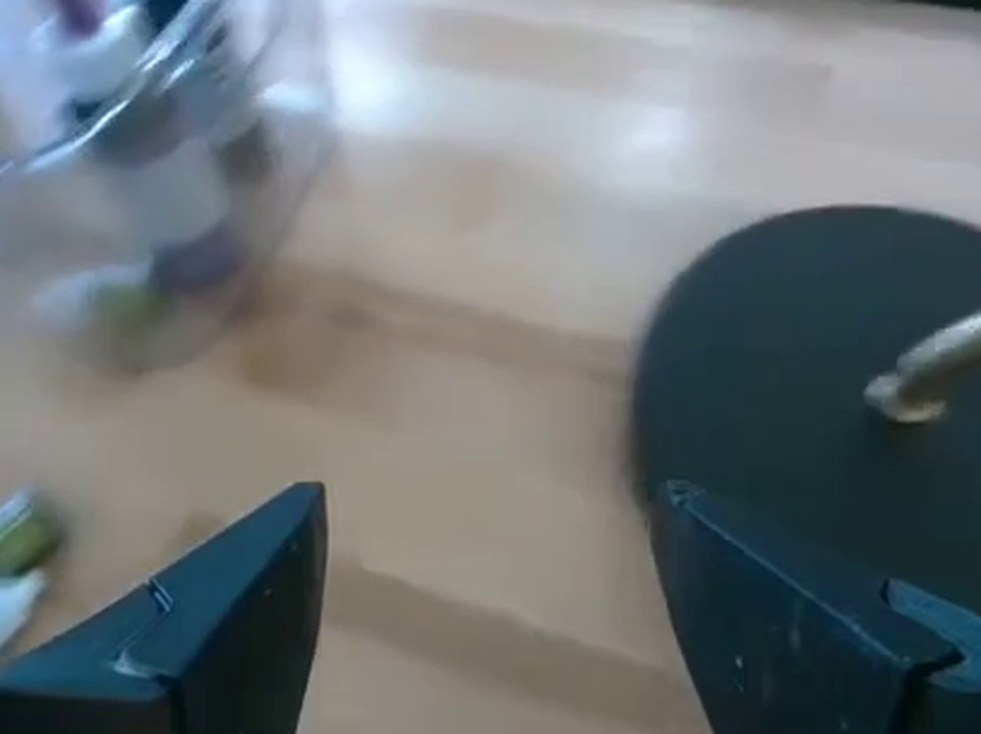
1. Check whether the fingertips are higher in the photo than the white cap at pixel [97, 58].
no
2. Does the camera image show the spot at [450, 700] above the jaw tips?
no
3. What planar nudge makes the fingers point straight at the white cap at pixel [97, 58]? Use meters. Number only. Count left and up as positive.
[0.105, 0.068]
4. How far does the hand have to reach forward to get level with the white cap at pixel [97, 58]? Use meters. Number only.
0.140
